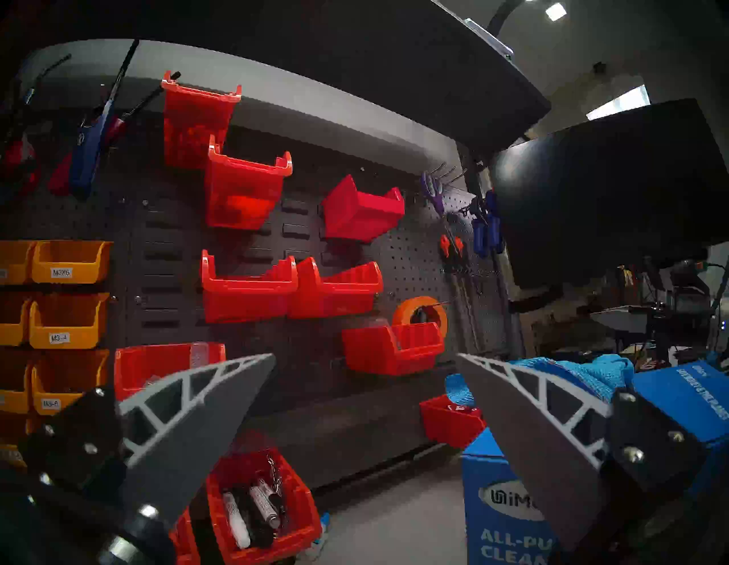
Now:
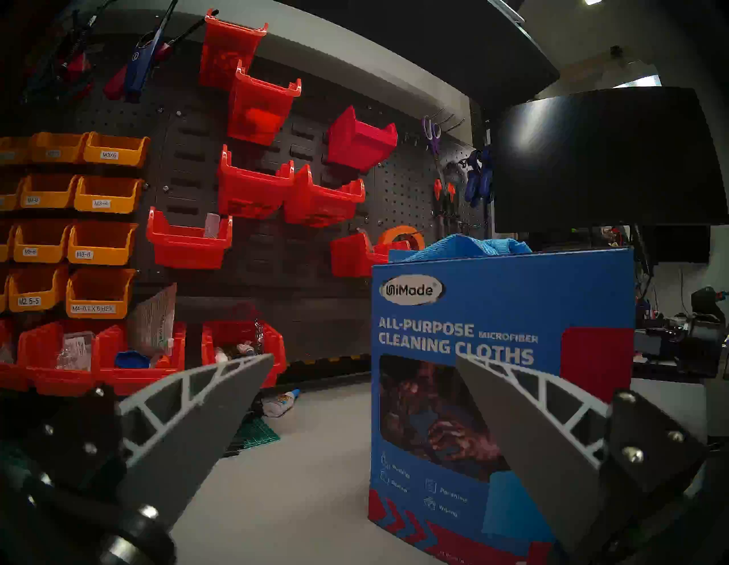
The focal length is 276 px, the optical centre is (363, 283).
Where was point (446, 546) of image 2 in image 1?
out of view
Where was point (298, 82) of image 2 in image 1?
[286, 156]
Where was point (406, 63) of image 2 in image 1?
[387, 114]
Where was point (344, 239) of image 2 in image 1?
[360, 330]
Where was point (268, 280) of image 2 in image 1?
[275, 392]
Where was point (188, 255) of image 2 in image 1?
hidden
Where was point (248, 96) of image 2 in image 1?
[228, 180]
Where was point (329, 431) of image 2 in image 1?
out of view
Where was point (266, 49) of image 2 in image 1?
[241, 115]
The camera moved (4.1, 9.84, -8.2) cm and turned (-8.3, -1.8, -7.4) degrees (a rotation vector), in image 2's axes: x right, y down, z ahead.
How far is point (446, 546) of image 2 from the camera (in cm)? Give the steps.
In image 1: out of view, so can't triangulate
Depth ≈ 17.3 cm
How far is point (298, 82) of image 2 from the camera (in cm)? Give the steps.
In image 1: (286, 156)
Lens distortion: too large to triangulate
Depth ≈ 41.6 cm
